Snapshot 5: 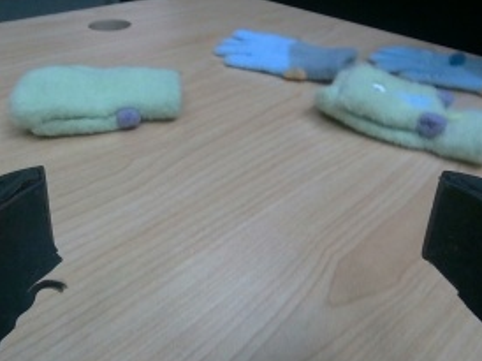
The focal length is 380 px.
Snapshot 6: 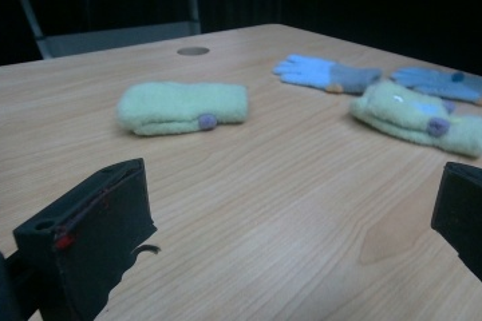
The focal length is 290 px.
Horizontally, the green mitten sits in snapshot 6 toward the left.
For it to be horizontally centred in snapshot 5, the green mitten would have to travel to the right.
